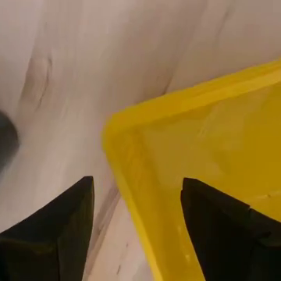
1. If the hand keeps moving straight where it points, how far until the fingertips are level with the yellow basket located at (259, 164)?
0.072 m
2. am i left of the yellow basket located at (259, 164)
Yes
